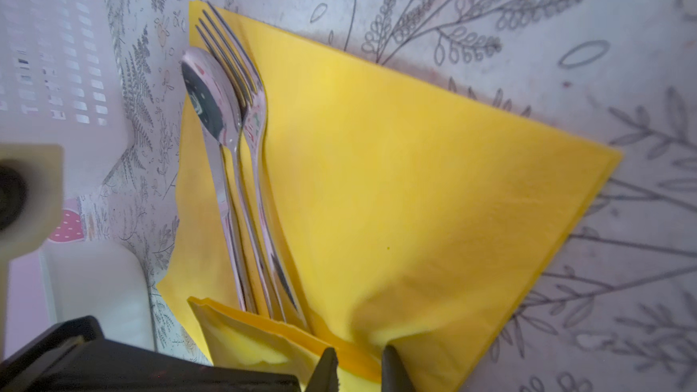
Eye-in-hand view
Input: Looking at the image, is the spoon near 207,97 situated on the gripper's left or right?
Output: left
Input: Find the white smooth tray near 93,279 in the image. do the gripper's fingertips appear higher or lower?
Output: lower
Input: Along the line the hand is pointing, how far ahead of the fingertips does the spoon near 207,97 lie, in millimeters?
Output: approx. 77 mm
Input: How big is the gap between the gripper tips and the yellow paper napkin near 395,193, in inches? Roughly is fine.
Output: approx. 2 in
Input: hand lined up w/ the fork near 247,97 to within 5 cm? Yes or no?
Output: no
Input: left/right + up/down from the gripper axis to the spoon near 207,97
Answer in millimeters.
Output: 71 mm to the left and 75 mm up
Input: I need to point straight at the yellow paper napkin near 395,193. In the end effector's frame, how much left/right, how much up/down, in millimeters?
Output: 12 mm to the right and 54 mm up
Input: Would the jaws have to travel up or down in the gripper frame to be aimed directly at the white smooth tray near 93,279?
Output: down
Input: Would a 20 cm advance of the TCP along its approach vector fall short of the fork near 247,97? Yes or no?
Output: no
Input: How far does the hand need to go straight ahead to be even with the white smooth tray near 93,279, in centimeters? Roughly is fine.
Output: approx. 13 cm
